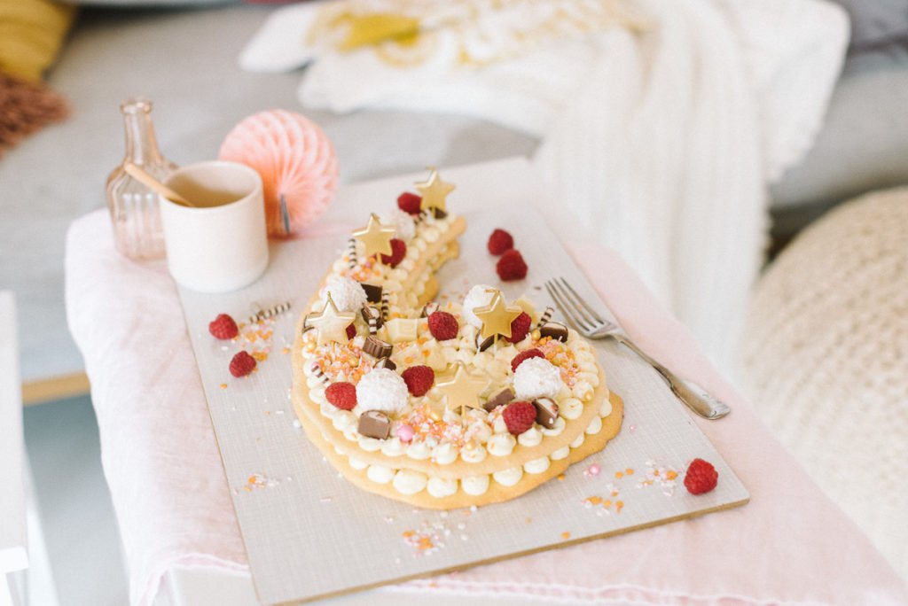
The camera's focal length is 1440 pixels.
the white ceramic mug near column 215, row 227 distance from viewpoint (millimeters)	1174
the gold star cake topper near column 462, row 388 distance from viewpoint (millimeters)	1013
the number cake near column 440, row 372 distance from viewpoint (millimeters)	1072
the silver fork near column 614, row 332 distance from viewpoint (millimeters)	1140
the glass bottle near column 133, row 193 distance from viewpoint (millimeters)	1262
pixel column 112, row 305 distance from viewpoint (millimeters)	1202
